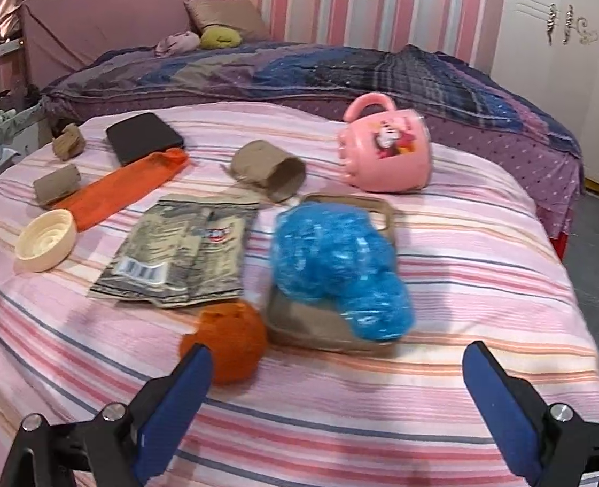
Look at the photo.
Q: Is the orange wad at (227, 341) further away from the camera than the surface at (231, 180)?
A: no
